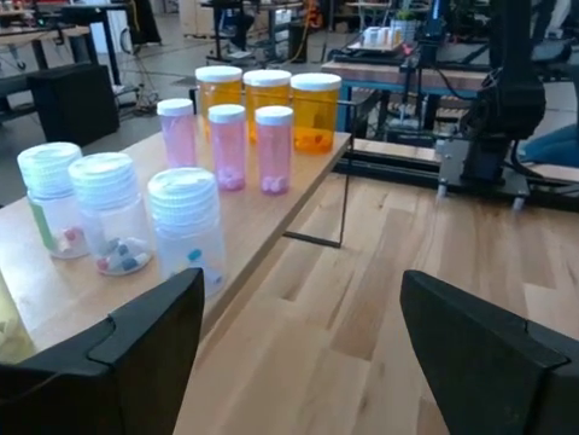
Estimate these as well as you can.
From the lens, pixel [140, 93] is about 414.0 cm away.
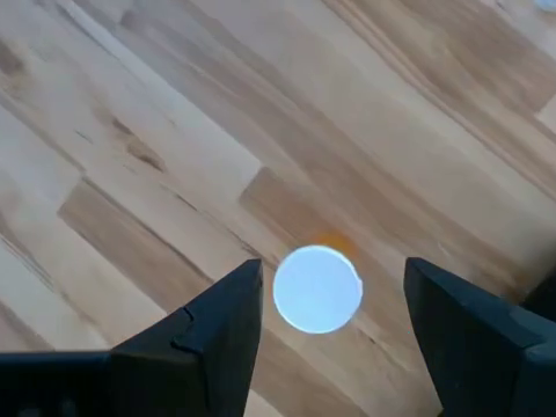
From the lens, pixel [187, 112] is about 26.6 cm away.
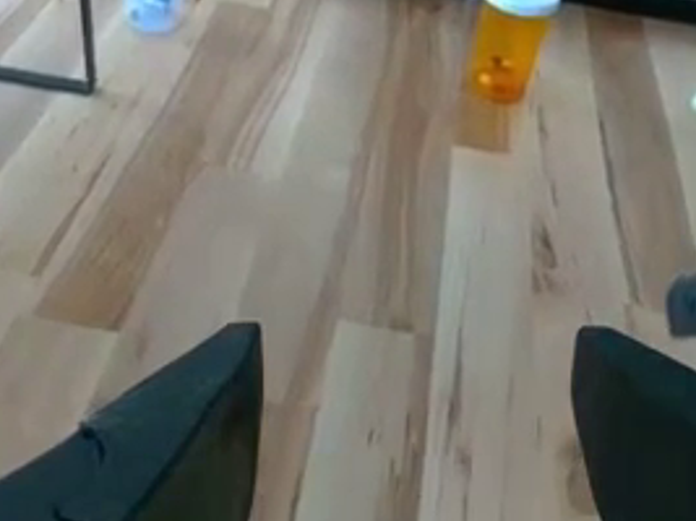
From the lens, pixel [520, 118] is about 50.4 cm away.
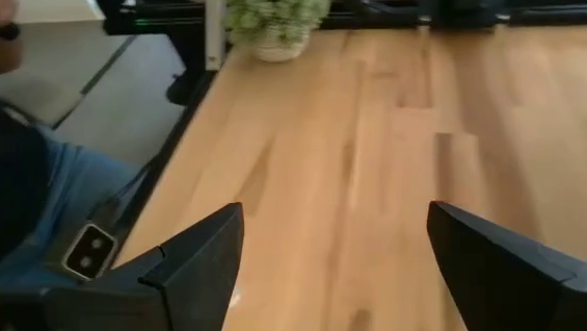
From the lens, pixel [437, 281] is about 28.4 cm away.
